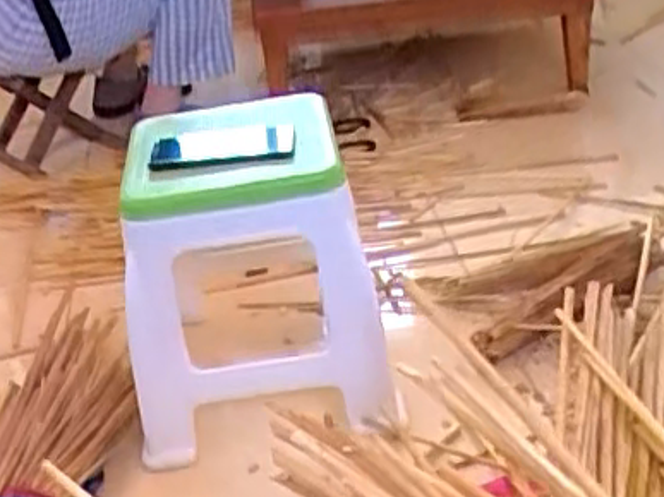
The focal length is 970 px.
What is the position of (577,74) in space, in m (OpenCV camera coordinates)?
(0.506, -0.359, 2.043)

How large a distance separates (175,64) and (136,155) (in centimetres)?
102.6

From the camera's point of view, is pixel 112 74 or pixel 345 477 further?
pixel 112 74

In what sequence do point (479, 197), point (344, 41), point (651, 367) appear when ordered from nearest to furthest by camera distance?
point (651, 367) → point (479, 197) → point (344, 41)

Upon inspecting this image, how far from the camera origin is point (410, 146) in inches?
78.43

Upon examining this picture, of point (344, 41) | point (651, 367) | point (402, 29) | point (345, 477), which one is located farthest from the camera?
point (344, 41)

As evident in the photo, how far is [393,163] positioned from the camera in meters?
1.795

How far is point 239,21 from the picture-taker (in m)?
2.646

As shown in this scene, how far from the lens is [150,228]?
3.442 feet

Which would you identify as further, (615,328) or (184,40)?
(184,40)

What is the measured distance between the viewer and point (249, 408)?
1131 mm

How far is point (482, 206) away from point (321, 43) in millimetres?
690

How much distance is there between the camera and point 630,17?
2.722 m

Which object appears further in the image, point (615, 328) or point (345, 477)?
point (615, 328)

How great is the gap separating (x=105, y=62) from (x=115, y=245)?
21.54 inches

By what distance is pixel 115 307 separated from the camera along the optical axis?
1.489m

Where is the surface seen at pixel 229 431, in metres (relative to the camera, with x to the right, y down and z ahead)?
(-0.123, 0.218, 1.153)

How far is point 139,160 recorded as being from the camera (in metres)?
1.156

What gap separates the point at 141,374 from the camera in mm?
1178

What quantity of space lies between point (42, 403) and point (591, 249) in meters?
0.799

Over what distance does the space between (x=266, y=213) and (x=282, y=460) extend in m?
0.435

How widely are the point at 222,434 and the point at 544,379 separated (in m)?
0.427

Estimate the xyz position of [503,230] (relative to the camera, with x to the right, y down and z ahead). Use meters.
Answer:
(0.275, -0.029, 1.576)
